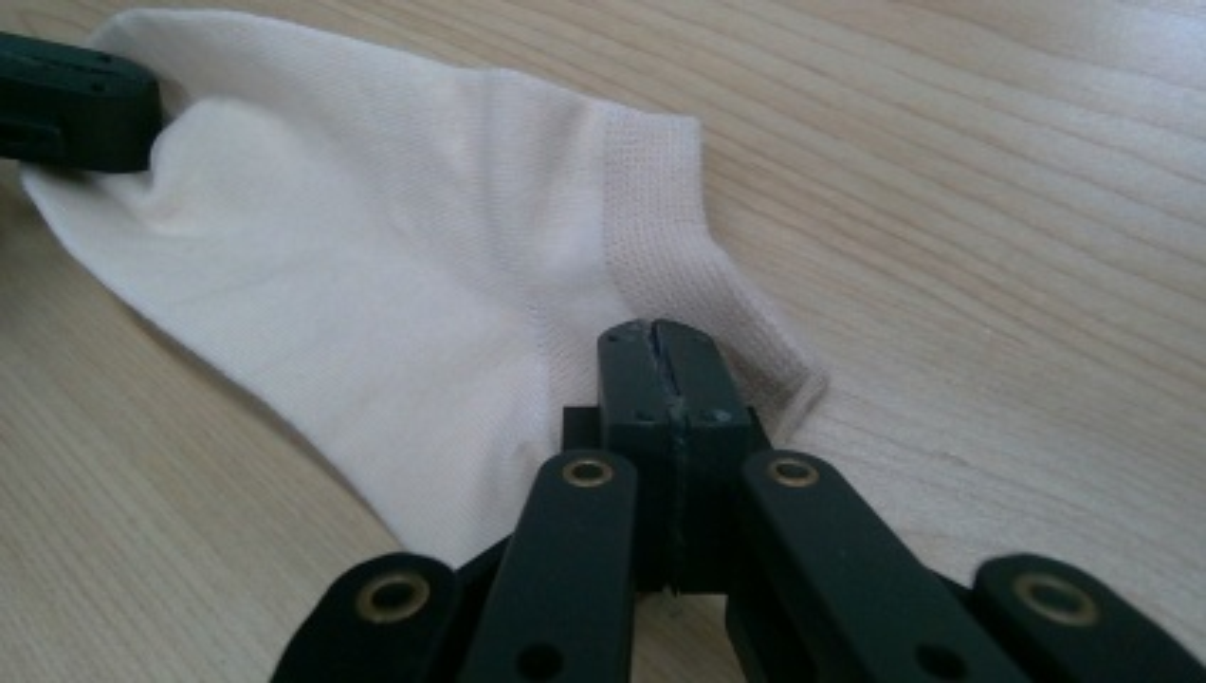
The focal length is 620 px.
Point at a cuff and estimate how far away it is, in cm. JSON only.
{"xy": [712, 268], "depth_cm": 9.5}
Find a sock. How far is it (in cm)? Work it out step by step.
Location: (385, 257)
Endpoints: (290, 419), (573, 92)
Span in the image = √((573 - 290)² + (419 - 92)²) = 432 px
Physical span ≈ 9.1 cm
Distance from the camera = focal length × physical span / span in the image = 620 × 9.1 / 432 = 13.1 cm
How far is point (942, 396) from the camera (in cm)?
10.6
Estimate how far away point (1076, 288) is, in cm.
10.9
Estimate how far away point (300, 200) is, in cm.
14.2
